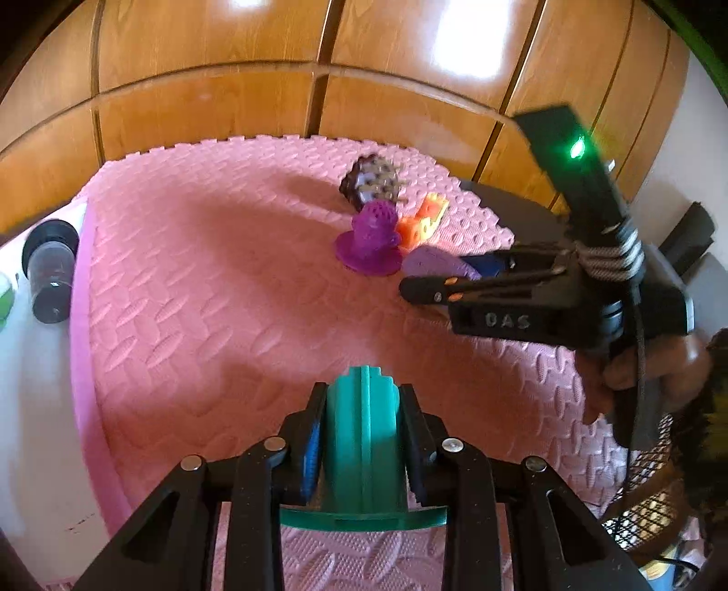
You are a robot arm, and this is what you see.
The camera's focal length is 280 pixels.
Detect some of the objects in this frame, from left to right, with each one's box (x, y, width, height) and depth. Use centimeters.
1. purple plastic toy: [335, 200, 68, 76]; 20.2 cm
2. brown pine cone: [339, 153, 65, 59]; 22.5 cm
3. orange plastic toy: [396, 193, 53, 57]; 21.7 cm

